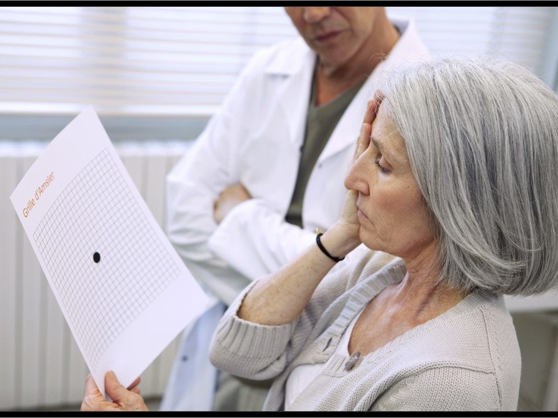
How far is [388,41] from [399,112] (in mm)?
712

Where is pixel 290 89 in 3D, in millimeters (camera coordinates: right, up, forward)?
(26, 281, 1554)

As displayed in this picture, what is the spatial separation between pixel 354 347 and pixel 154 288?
31cm

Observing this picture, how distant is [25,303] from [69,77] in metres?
0.77

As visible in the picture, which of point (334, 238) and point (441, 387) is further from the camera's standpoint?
point (334, 238)

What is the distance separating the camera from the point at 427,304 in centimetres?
92

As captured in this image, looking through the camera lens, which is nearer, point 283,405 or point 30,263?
point 283,405

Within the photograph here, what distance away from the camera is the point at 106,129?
2.36 meters

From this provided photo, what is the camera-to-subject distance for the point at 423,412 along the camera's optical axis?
82 centimetres

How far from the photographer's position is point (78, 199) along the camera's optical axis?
0.86 metres

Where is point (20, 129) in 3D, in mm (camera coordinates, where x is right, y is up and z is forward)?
(-884, 271, 2253)

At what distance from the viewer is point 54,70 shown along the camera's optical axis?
216 cm

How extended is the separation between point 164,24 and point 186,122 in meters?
0.37

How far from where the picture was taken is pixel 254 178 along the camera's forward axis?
61.2 inches

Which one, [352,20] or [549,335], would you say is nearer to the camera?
[352,20]

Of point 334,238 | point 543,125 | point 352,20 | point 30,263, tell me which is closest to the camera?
point 543,125

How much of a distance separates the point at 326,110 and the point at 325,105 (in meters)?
0.01

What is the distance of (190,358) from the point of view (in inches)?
60.5

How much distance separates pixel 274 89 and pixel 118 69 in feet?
2.83

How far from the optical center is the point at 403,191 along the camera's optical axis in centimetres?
84

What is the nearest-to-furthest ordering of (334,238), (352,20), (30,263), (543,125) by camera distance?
1. (543,125)
2. (334,238)
3. (352,20)
4. (30,263)

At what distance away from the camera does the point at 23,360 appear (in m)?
2.27

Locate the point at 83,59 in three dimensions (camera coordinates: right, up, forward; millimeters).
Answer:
(-646, 494, 2175)
